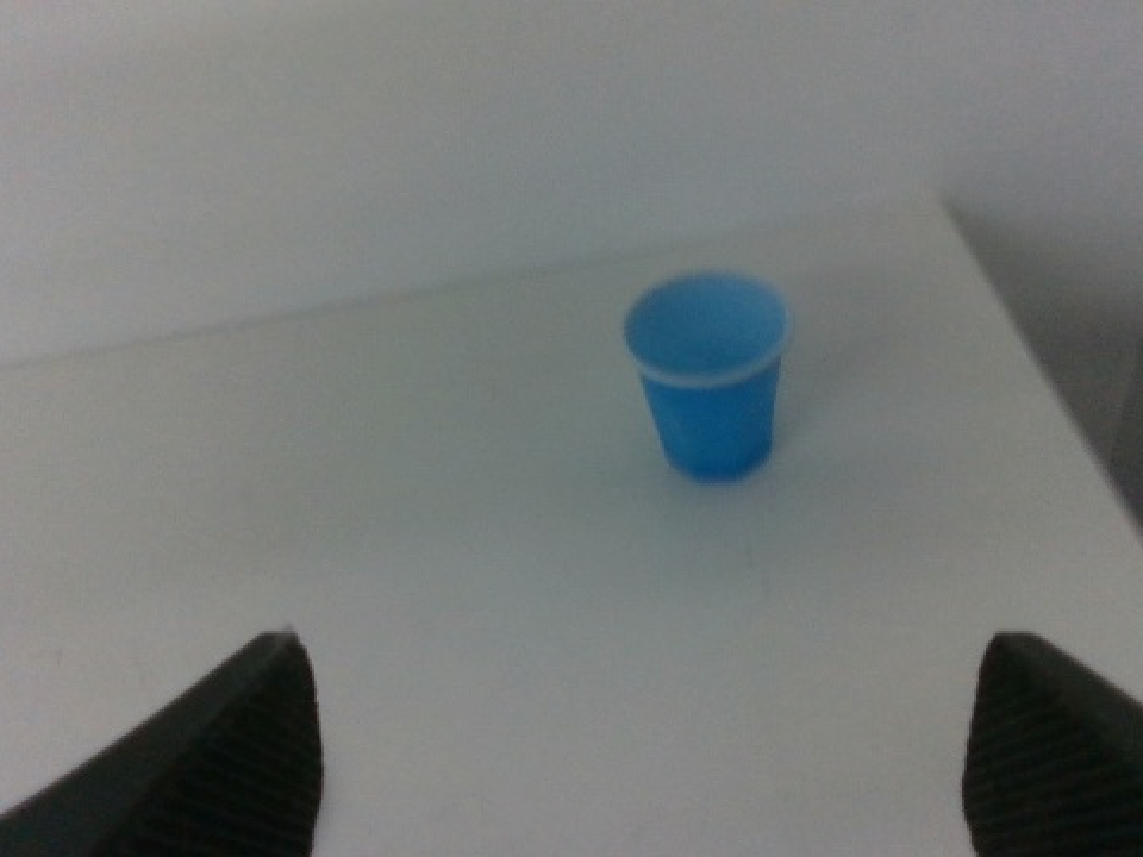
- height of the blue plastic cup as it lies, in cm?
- About 7.3 cm.
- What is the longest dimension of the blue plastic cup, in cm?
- About 9.0 cm.
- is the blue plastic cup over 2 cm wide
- Yep.
